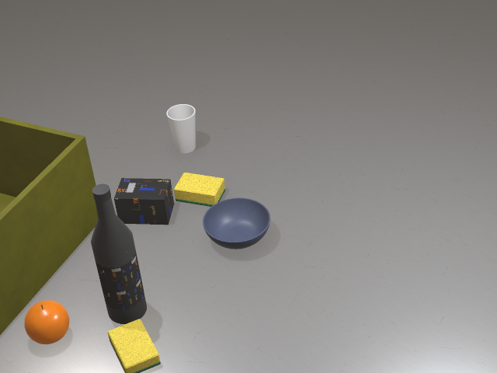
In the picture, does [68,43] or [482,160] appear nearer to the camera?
[482,160]

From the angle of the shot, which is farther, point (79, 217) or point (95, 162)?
point (95, 162)

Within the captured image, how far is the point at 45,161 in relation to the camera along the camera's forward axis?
1807mm

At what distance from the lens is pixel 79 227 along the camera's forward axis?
1.781 meters

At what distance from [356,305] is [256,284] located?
203 mm

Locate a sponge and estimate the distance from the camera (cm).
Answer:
[133,347], 152.6 cm

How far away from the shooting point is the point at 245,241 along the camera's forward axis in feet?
5.572

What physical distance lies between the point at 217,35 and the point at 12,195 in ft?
2.788

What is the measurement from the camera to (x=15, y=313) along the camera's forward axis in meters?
1.639

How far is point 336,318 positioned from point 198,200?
451mm

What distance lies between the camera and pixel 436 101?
213.8 cm

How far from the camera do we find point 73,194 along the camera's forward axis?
5.683 ft

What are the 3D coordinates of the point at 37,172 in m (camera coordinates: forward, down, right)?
(1.843, -0.030, -0.462)

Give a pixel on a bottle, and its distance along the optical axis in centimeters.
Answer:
(116, 262), 150.9 centimeters

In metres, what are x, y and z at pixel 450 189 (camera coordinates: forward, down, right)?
(1.863, 0.006, 0.448)

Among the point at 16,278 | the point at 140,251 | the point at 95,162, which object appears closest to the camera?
the point at 16,278

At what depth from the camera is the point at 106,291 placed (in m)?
1.565

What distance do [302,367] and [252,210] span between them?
415 mm

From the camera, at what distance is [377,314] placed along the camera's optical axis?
158.9 centimetres
